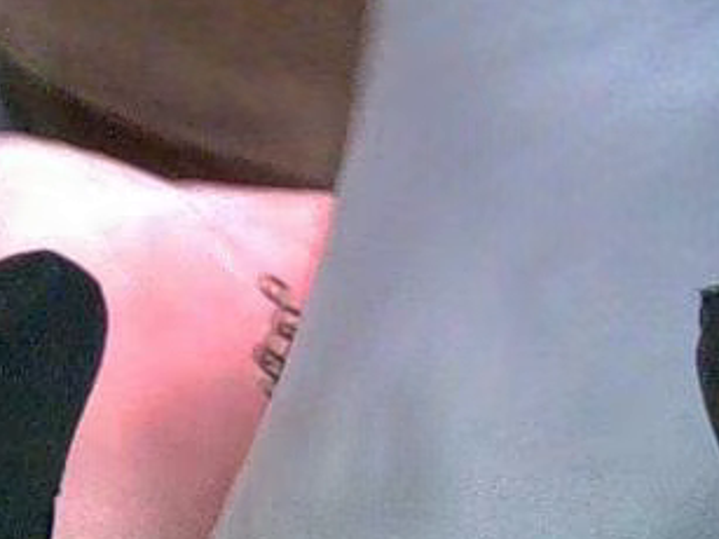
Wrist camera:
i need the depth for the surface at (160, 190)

46.2 centimetres.

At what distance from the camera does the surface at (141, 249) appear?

44.3 centimetres.

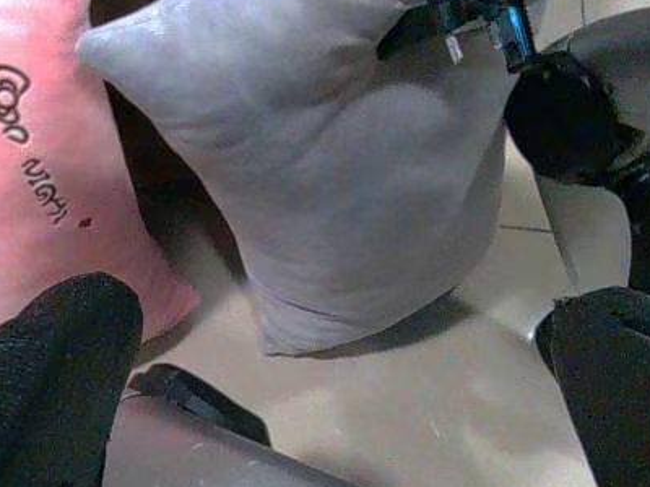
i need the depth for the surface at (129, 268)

52.1 centimetres.

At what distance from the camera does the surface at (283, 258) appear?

48.8 centimetres.

